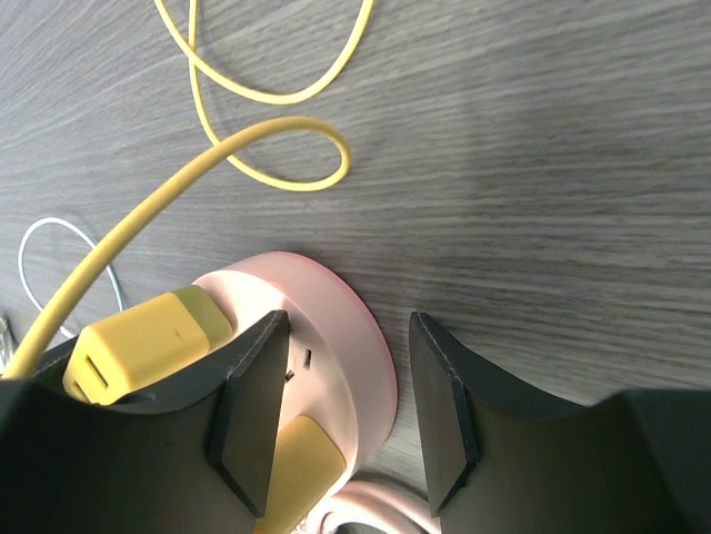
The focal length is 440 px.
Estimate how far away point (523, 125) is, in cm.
11.2
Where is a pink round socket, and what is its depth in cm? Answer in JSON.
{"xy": [341, 384], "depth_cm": 14.5}
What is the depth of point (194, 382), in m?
0.081
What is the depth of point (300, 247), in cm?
18.0
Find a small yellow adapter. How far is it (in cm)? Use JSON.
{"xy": [144, 344], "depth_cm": 13.8}
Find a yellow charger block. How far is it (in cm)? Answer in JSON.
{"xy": [309, 464], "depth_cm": 14.4}
